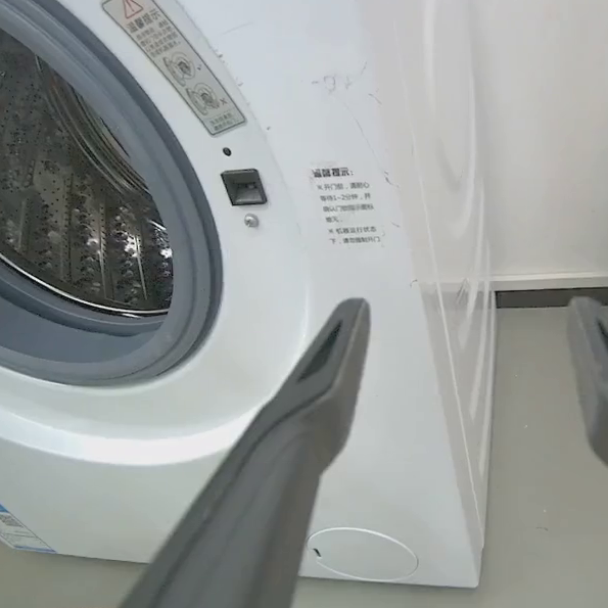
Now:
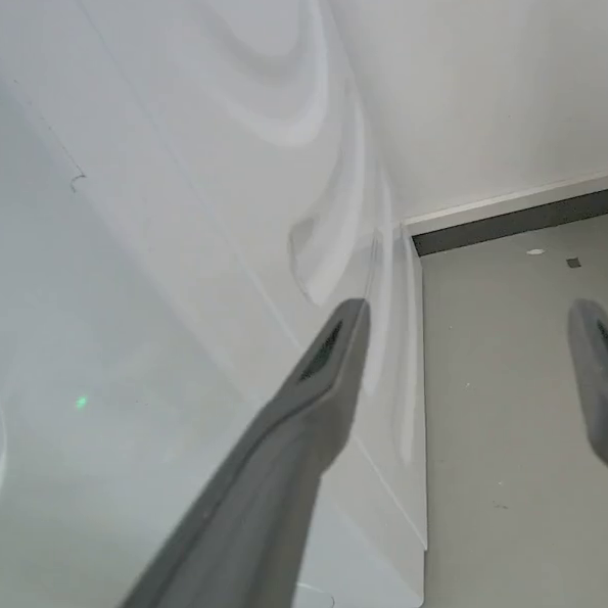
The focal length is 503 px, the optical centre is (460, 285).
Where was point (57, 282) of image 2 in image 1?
[373, 326]
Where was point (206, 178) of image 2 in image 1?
[439, 271]
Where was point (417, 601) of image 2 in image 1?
[474, 583]
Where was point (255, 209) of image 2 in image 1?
[449, 287]
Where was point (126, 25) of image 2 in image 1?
[428, 187]
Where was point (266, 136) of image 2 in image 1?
[453, 233]
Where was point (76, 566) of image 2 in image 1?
hidden
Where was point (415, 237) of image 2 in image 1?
[497, 292]
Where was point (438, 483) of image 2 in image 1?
[495, 500]
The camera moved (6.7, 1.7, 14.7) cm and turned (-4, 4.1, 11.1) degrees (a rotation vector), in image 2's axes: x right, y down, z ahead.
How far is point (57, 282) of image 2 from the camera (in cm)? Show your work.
Same point in image 1: (373, 326)
Lens distortion: too large to triangulate
Depth ≈ 17.4 cm
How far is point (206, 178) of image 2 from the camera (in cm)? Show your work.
Same point in image 1: (439, 271)
Lens distortion: small
Without the rotation = (439, 271) rotated by (4, -4.1, -11.1) degrees = (397, 244)
Parallax in x = 397 - 206 = 191 px
Pixels from centre = 397 - 460 = -63 px
Depth = (focal length × move right - pixels from centre × move ahead) / parallax = (503 × 6.7 - (-63) × 14.7) / 191 = (3370.1 - (-926.1)) / 191 = 4296.2 / 191 = 22.5 cm
